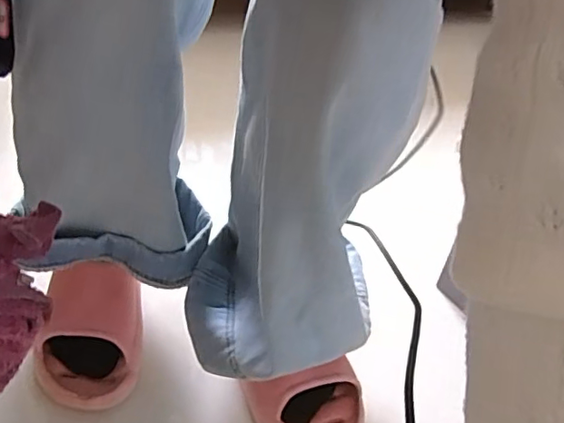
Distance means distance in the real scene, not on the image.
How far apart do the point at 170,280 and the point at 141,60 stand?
25.3 centimetres

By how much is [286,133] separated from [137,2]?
12.4 centimetres

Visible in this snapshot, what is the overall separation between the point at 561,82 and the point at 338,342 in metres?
0.339

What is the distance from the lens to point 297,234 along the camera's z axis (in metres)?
0.364

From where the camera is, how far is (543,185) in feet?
0.534

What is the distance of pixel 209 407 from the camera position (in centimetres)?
52.1

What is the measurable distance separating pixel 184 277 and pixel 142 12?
11.03 inches

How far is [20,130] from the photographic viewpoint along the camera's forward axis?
1.370ft

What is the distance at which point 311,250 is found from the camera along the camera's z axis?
36.8 cm

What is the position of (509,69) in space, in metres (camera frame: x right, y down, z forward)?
(0.063, -0.041, 0.167)

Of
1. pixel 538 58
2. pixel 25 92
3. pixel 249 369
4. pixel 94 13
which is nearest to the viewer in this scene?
pixel 538 58

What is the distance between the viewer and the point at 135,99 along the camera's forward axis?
370 mm

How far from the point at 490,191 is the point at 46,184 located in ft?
1.244

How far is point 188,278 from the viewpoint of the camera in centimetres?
53.8

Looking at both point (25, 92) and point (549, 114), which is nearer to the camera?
point (549, 114)

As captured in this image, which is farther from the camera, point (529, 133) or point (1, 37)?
point (1, 37)

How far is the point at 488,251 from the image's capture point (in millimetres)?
182

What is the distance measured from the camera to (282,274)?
39.1 cm

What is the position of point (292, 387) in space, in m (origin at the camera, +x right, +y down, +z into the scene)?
(0.007, 0.161, 0.514)

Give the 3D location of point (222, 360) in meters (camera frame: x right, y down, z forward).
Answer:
(-0.054, 0.132, 0.483)

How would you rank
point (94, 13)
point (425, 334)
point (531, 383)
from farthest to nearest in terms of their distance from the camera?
point (425, 334) → point (94, 13) → point (531, 383)

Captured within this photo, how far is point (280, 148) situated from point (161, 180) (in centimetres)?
13.0

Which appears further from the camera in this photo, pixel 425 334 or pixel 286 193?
pixel 425 334
